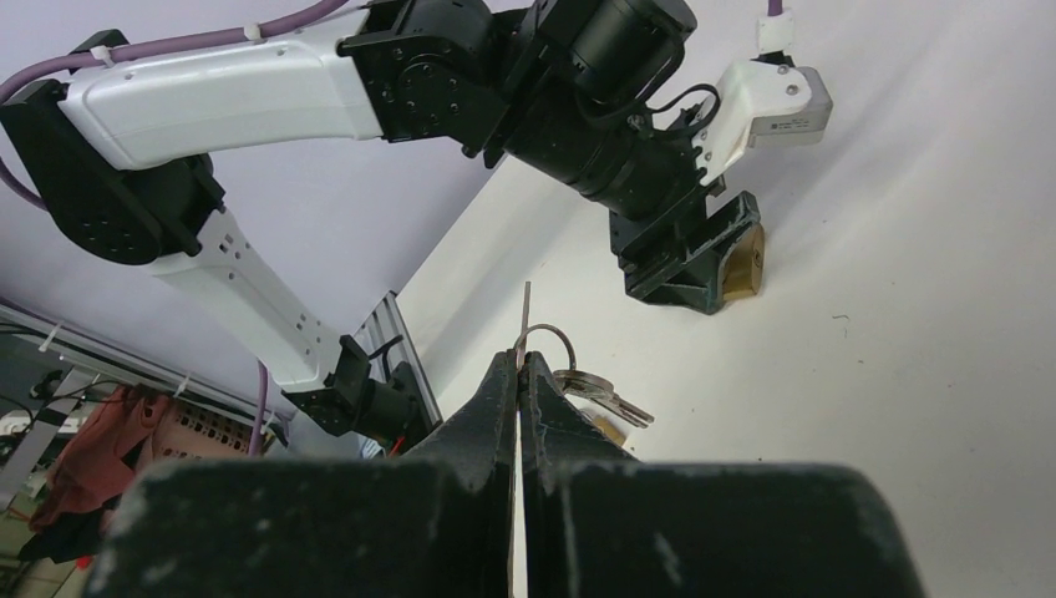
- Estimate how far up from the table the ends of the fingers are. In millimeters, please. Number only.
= 240
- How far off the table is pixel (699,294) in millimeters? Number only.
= 34
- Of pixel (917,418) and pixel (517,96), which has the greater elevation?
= pixel (517,96)
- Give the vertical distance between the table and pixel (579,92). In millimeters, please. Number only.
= 206
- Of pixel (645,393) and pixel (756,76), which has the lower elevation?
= pixel (645,393)
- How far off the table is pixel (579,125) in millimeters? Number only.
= 190
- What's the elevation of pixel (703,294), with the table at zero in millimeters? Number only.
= 33
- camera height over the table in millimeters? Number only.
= 328
